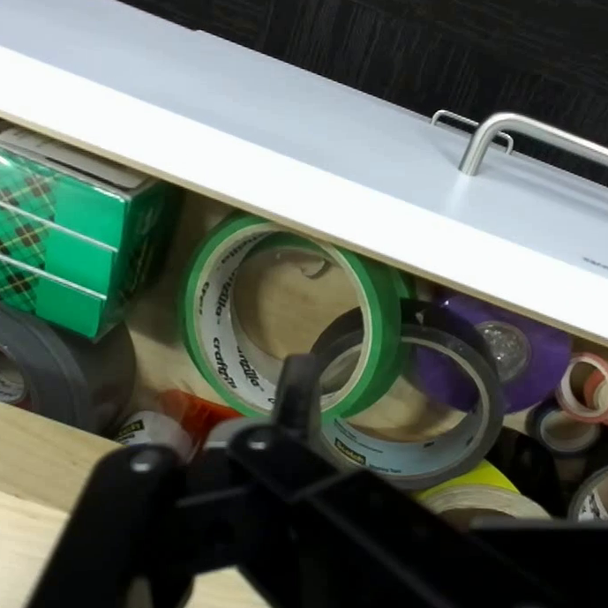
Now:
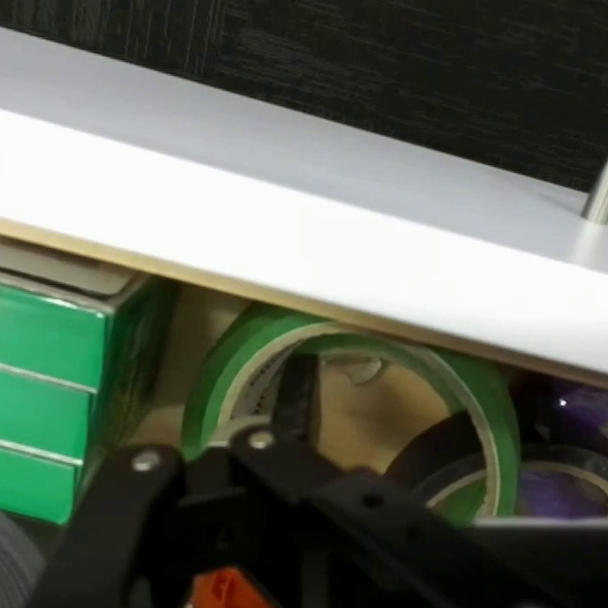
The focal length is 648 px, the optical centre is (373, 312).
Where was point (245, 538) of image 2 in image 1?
on the gripper
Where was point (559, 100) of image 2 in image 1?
[607, 20]
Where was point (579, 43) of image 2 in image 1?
out of view
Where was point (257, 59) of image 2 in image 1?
out of view
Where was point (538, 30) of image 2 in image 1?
out of view
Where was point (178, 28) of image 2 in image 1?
out of view
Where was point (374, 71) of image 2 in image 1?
out of view
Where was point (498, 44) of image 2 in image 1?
out of view
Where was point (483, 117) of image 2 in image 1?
[529, 31]
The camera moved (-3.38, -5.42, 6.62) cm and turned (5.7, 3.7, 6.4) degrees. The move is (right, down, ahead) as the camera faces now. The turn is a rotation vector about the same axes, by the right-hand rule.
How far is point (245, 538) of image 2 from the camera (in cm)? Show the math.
Same point in image 1: it moves with the camera, so can't triangulate
Depth: about 11.5 cm
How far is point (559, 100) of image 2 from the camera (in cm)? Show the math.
Same point in image 1: (607, 20)
Lens distortion: small
Without the rotation = (607, 20) rotated by (-5.7, -3.7, -6.4) degrees = (524, 79)
Shift in x = 524 - 559 = -35 px
Pixels from centre = 524 - 373 = 151 px
Depth = (focal length * move right - pixels from centre * move ahead) / shift = (648 * (-3.38) - 151 * 6.62) / (-35) = (-2190.24 - 999.62) / (-35) = -3189.86 / (-35) = 91.1 cm
